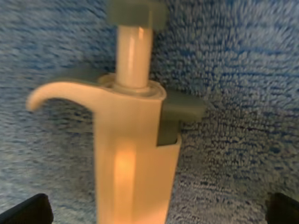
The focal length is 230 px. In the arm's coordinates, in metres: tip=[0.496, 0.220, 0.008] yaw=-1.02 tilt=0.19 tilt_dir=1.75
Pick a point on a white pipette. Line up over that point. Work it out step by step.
White pipette: pixel (134, 173)
Spot straight below the gripper: (154, 208)
Gap right in the image ≈ -0.003 m
Gap up in the image ≈ 0.027 m
Image right, in the arm's axes = (cos(yaw), sin(yaw)) = (cos(-1.02), sin(-1.02)) = (0.523, -0.852)
Image up, in the arm's axes = (-sin(yaw), cos(yaw)) = (0.852, 0.523)
Move = gap right * image right + gap up * image up = -0.003 * (0.523, -0.852) + 0.027 * (0.852, 0.523) = (0.021, 0.017) m
Target = tip + move = (0.496, 0.220) + (0.021, 0.017) = (0.517, 0.237) m
Length of the move = sqrt(0.021^2 + 0.017^2) = 0.027 m
Lined up before moving (within 0.02 m)? 0.027 >= 0.02, so no
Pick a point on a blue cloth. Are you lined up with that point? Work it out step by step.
Blue cloth: pixel (283, 104)
Spot straight below the gripper: (154, 208)
Gap right in the image ≈ 0.046 m
Gap up in the image ≈ 0.046 m
Image right, in the arm's axes = (cos(yaw), sin(yaw)) = (cos(-1.02), sin(-1.02)) = (0.523, -0.852)
Image up, in the arm's axes = (-sin(yaw), cos(yaw)) = (0.852, 0.523)
Move = gap right * image right + gap up * image up = 0.046 * (0.523, -0.852) + 0.046 * (0.852, 0.523) = (0.063, -0.015) m
Target = tip + move = (0.496, 0.220) + (0.063, -0.015) = (0.559, 0.205) m
Length of the move = sqrt(0.063^2 + (-0.015)^2) = 0.065 m
Lined up (within 0.02 m)? 0.065 >= 0.02, so no
